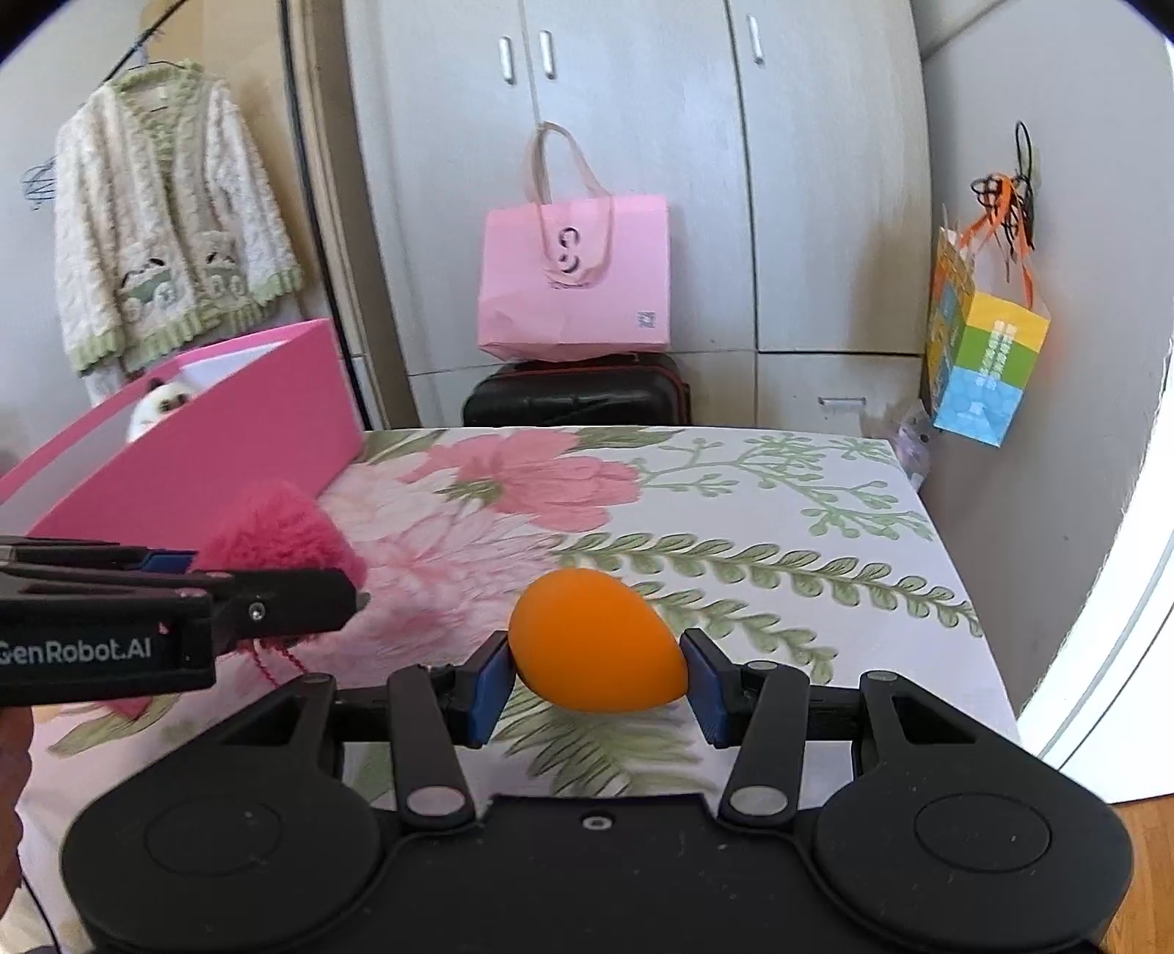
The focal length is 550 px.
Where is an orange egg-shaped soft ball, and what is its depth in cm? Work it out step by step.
Pixel: (599, 639)
Edges: (508, 641), (678, 641)
Apparent size = 678 - 508 = 170 px
Actual size ≈ 4.3 cm
Depth = focal length × actual size / apparent size = 550 × 4.3 / 170 = 13.9 cm
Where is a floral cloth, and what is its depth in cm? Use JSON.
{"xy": [734, 514], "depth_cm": 28.6}
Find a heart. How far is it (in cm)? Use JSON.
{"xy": [283, 533], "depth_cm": 15.0}
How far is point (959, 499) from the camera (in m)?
0.780
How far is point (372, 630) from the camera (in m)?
0.237
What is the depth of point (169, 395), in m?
0.292
